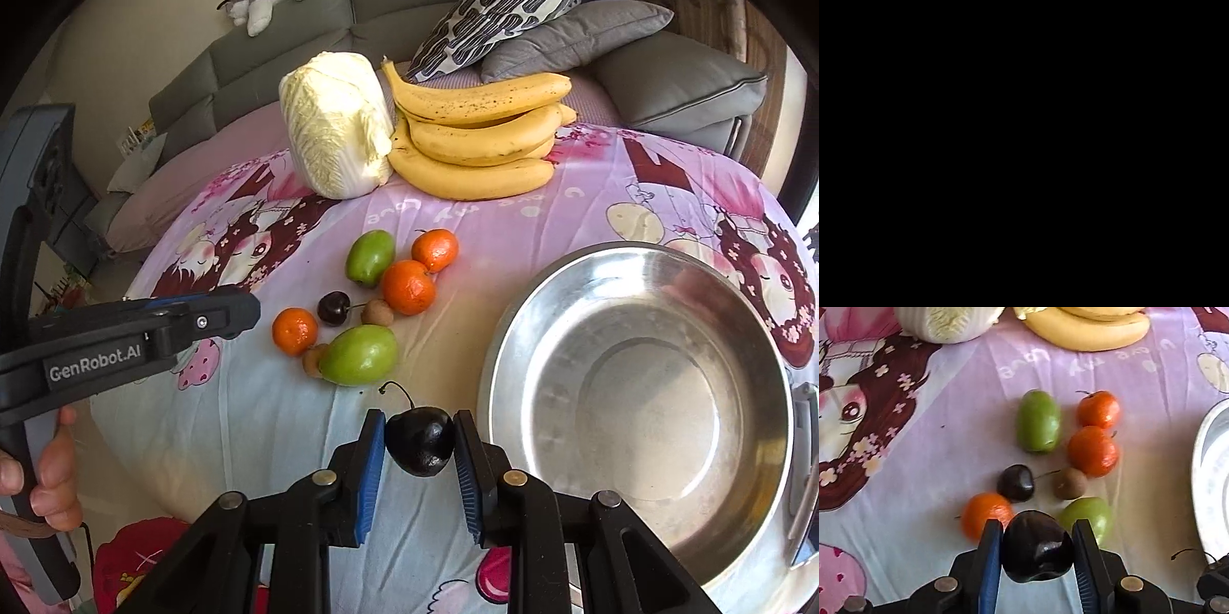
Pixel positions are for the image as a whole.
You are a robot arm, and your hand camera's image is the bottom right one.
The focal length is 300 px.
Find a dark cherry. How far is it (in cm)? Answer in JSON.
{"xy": [1038, 546], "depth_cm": 10.5}
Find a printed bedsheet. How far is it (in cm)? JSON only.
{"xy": [888, 507], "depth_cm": 20.4}
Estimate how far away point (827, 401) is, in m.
0.232
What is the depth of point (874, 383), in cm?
24.6
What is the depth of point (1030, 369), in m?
0.269
